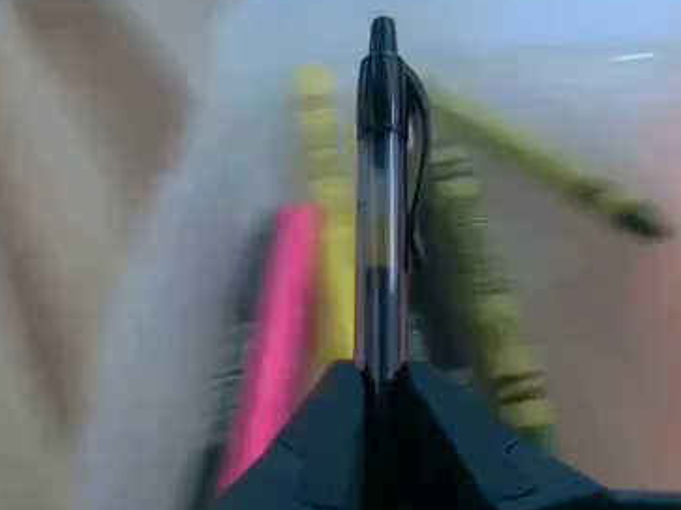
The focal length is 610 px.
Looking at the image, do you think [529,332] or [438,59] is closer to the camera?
[529,332]

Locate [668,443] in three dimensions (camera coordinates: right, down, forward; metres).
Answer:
(0.072, 0.041, 0.133)

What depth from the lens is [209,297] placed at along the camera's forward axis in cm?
18.1

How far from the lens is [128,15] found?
0.251 meters

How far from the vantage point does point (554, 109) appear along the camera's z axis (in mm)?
182

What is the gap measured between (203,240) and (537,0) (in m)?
0.135

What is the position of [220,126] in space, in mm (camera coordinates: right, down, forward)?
(-42, -45, 212)

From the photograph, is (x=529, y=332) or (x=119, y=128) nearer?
(x=529, y=332)

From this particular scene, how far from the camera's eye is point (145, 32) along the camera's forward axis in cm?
24.4

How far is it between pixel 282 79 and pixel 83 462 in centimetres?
14.0

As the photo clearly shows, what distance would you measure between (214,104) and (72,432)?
0.393ft

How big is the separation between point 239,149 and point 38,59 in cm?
11.4

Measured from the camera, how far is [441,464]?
0.072 meters

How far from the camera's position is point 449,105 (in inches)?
7.29

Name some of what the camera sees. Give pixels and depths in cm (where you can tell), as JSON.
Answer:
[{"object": "pink marker", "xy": [272, 345], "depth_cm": 15.4}, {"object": "dark pen", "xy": [381, 190]}]

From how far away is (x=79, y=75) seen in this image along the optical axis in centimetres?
24.1

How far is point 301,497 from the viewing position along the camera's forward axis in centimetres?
5.9

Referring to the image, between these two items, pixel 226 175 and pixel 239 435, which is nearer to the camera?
pixel 239 435
